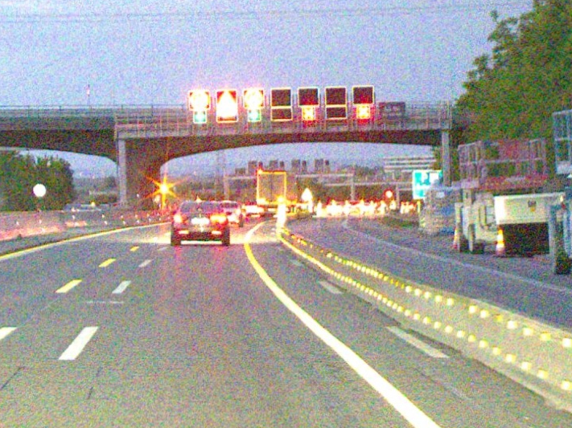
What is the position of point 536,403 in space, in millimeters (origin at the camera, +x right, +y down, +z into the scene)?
(1780, 1344, 19681)

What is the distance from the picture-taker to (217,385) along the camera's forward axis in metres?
21.4

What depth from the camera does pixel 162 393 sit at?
804 inches

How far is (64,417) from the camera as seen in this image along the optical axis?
18.5 meters

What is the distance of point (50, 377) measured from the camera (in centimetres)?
2214

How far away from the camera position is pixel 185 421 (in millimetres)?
18013

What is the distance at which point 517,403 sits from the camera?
1970cm

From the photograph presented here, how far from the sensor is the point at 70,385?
2117cm

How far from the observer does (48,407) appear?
63.1ft

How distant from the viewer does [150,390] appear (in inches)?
823
